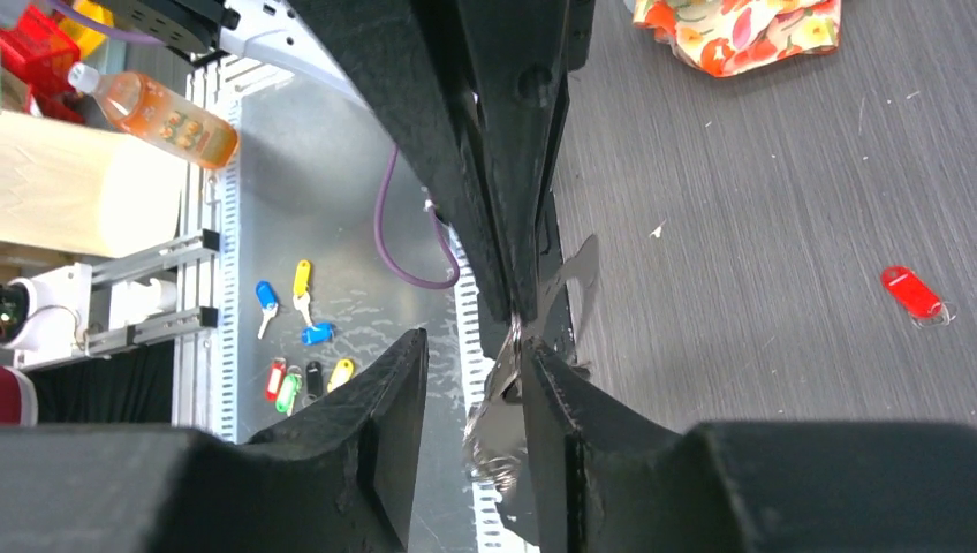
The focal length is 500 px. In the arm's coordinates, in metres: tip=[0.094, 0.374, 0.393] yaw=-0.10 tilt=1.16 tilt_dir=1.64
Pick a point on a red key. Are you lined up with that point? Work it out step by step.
Red key: pixel (903, 285)
Spot straight below the gripper: (615, 389)
Offset right in the image ≈ 0.244 m
Offset up in the image ≈ 0.081 m
Image right, in the arm's axes = (cos(yaw), sin(yaw)) = (cos(-0.10), sin(-0.10)) = (0.995, -0.100)
Image up, in the arm's axes = (-sin(yaw), cos(yaw)) = (0.100, 0.995)
Move = offset right × image right + offset up × image up = 0.244 × (0.995, -0.100) + 0.081 × (0.100, 0.995) = (0.251, 0.056) m
New position = tip + move = (0.094, 0.374) + (0.251, 0.056) = (0.345, 0.430) m
Length of the move = √(0.251² + 0.056²) = 0.257 m
Lined up (within 0.02 m)? 0.257 ≥ 0.02, so no
